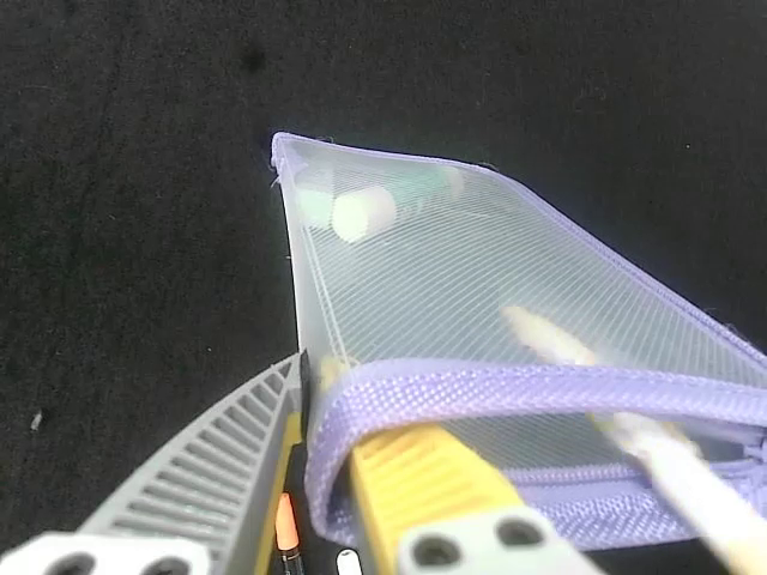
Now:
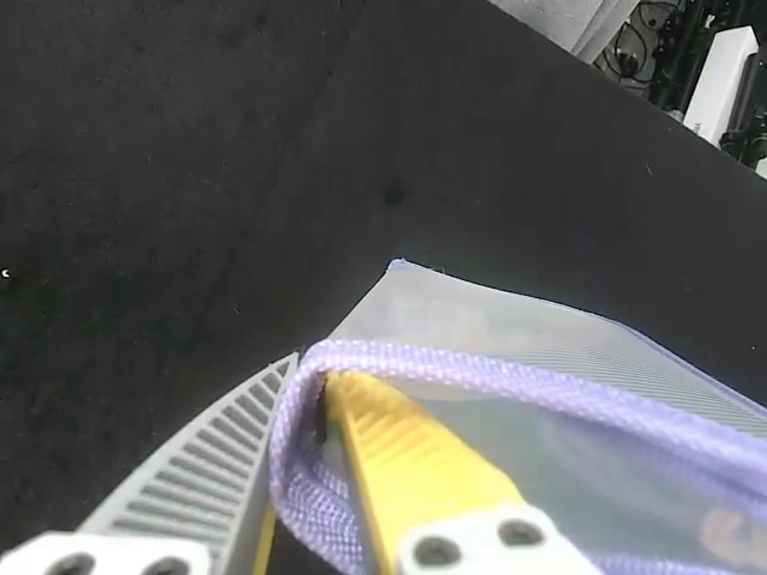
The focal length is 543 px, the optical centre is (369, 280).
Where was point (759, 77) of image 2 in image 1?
out of view
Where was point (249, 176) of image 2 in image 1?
[87, 73]
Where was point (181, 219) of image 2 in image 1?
[28, 133]
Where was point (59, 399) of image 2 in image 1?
out of view
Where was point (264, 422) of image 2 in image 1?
on the gripper
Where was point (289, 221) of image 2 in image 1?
[140, 111]
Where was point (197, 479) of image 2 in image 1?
on the gripper
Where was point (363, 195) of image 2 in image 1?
[213, 69]
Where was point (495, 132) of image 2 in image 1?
out of view
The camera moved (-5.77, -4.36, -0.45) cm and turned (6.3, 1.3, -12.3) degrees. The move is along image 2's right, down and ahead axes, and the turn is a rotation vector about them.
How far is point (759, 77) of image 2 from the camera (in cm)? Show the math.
In image 1: out of view, so can't triangulate
Depth by eye ≈ 104.2 cm
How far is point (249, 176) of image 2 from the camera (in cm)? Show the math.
In image 1: (87, 73)
Lens distortion: small
With the camera's turn undone = (87, 73) rotated by (-6.3, -1.3, 12.3) degrees = (126, 83)
Shift in x = 126 - 249 = -123 px
Pixels from centre = 126 - 369 = -243 px
Depth = (focal length × move right - pixels from centre × move ahead) / shift = (543 × (-5.77) - (-243) × (-0.45)) / (-123) = (-3133.11 - 109.35) / (-123) = -3242.46 / (-123) = 26.4 cm
